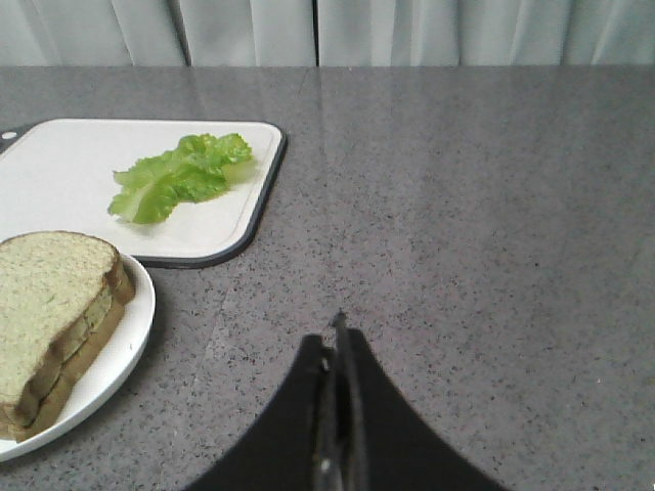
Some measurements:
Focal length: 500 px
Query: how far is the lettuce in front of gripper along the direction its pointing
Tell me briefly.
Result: The lettuce is 0.367 meters ahead.
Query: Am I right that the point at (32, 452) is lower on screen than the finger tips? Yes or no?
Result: Yes.
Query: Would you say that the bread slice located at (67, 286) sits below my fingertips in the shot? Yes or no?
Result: No.
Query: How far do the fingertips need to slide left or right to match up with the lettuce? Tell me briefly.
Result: From here, 0.134 meters left.
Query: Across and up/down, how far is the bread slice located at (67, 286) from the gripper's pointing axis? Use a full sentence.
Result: It's 0.178 meters left and 0.083 meters down in the gripper's frame.
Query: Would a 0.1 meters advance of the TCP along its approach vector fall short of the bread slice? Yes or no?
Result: Yes
